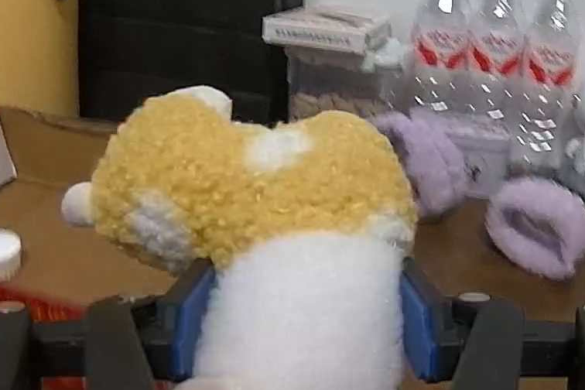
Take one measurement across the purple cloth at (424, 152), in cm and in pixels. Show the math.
True size: about 8.8 cm
Opposite edges: (405, 115), (453, 206)
Size in the image = sqrt((453 - 405)^2 + (206 - 115)^2) = 103 px
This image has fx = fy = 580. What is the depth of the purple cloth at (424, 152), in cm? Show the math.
Distance from the camera = focal length * true size / size in the image = 580 * 8.8 / 103 = 49.6 cm
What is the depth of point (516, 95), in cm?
59.8
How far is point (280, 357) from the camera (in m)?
0.103
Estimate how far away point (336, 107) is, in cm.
56.5
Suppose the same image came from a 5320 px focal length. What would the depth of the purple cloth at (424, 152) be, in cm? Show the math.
Distance from the camera = focal length * true size / size in the image = 5320 * 8.8 / 103 = 454.5 cm
